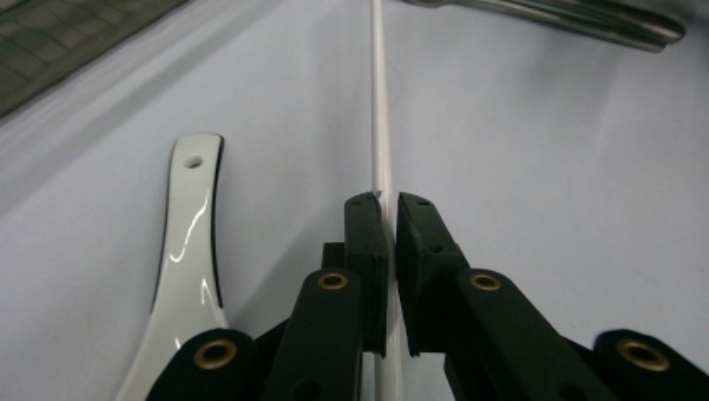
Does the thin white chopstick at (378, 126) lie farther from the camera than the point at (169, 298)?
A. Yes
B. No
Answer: A.
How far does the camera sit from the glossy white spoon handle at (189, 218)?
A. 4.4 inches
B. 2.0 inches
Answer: A.
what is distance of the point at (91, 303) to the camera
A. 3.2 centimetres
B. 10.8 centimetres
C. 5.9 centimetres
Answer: B.
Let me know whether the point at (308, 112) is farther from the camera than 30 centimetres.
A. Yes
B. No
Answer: B.
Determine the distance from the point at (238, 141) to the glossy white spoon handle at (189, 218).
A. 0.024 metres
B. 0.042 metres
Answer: B.
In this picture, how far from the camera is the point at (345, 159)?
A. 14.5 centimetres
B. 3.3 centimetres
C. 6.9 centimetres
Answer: A.
